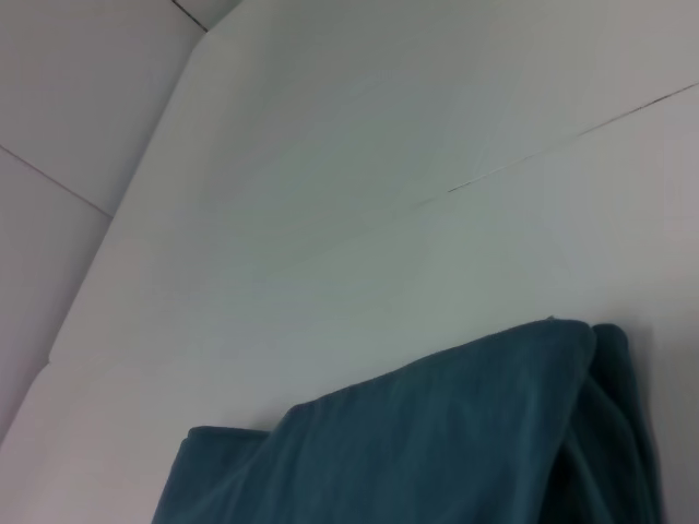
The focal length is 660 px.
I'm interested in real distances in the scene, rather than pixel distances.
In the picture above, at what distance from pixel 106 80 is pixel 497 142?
73.4 cm

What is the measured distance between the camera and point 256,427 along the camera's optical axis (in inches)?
15.90

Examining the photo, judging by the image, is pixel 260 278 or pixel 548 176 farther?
pixel 260 278

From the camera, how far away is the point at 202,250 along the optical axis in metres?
0.62

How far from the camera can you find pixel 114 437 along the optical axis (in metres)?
0.54

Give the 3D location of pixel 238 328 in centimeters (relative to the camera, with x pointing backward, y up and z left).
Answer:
(-48.6, -4.7, 8.6)

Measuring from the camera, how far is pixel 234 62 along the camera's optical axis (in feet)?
2.84

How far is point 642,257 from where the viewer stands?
0.28 meters

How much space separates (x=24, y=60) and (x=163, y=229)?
0.34m

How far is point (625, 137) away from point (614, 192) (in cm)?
3.3

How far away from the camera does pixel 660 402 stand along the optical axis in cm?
23.8

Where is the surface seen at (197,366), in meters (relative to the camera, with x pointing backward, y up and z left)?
(-0.502, -0.077, 0.120)

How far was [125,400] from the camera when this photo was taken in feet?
1.85

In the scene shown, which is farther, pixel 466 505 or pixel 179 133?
pixel 179 133

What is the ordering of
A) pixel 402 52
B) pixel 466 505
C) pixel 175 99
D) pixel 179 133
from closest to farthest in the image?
pixel 466 505, pixel 402 52, pixel 179 133, pixel 175 99

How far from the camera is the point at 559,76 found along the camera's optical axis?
0.38m

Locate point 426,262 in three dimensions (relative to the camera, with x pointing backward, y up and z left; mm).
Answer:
(-372, 1, -40)

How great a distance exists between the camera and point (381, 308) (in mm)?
379

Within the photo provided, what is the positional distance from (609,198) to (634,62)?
0.279ft

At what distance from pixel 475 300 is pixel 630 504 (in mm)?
127

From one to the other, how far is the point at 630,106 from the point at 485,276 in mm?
108

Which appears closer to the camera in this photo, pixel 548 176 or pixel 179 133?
pixel 548 176

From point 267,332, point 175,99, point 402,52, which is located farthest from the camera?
point 175,99
